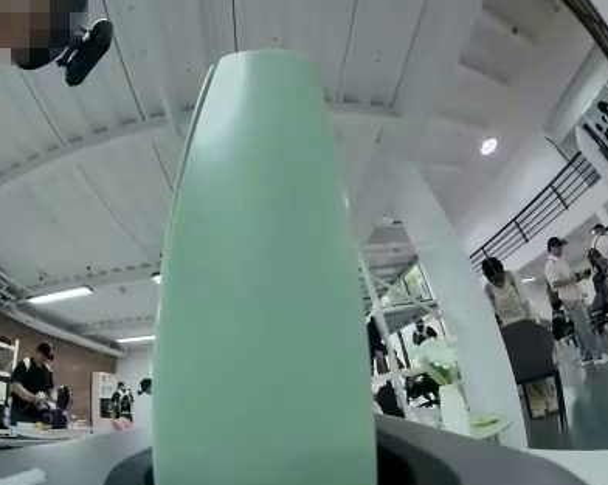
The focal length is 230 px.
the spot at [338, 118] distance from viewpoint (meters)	1.70
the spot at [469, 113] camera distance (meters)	5.03
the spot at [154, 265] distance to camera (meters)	2.93
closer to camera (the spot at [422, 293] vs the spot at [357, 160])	spot at [357, 160]
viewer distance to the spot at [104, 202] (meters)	1.91
